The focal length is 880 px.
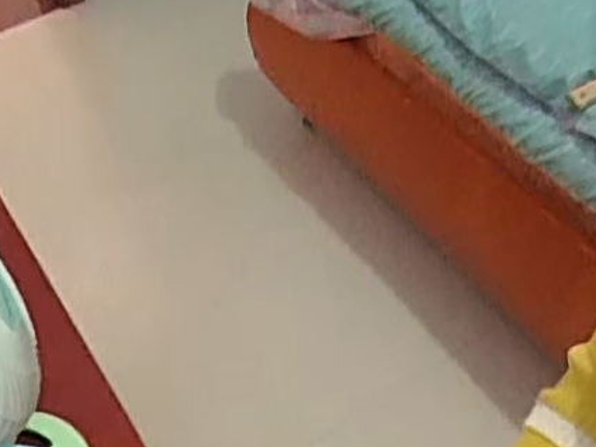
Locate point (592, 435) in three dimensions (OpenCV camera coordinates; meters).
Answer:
(0.139, 0.100, 0.408)

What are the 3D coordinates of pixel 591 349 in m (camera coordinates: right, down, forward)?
(0.146, 0.063, 0.432)

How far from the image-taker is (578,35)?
1422 millimetres

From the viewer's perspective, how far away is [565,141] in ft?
4.28

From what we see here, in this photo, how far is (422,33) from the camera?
1.54 meters

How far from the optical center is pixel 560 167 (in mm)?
1293

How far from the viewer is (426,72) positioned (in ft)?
5.32

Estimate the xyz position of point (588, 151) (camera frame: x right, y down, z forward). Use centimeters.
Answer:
(42.7, -10.6, 127.6)

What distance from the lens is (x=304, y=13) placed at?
174.7 centimetres

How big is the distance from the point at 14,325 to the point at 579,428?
1.537 ft

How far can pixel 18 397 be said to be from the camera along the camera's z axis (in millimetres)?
676

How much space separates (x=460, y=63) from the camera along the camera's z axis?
1431 millimetres

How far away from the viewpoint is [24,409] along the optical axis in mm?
678
